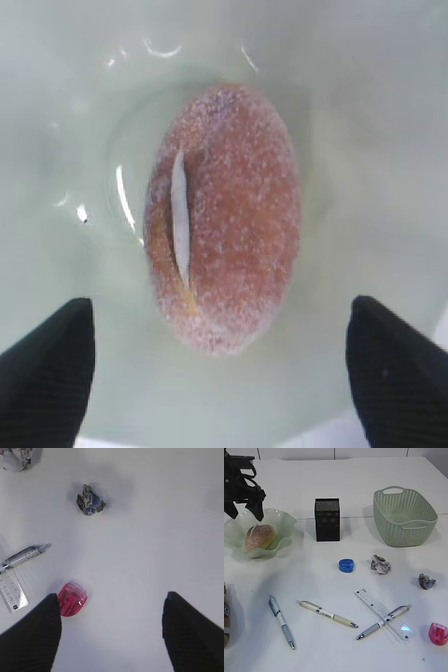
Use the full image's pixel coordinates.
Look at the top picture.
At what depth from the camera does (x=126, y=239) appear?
0.22 metres

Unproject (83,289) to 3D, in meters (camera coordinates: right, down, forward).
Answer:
(-0.065, 0.030, 0.212)

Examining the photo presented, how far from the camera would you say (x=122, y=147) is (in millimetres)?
215

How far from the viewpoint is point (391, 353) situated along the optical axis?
0.10m

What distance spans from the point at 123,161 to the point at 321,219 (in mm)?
99

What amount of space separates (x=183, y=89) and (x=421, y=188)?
4.92 inches

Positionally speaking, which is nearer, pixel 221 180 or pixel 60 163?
pixel 221 180

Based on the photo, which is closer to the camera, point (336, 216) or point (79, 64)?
point (79, 64)

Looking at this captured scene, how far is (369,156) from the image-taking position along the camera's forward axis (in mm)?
220

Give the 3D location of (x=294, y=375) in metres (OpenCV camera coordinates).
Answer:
(0.035, 0.076, 0.236)

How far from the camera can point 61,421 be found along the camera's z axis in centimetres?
9.7

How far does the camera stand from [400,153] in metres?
0.22

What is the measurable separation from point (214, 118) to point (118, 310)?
0.351 feet

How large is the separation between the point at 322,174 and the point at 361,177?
1.9cm

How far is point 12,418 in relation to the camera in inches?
2.93

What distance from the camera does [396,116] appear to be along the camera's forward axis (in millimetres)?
220

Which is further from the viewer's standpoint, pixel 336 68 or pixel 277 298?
pixel 336 68
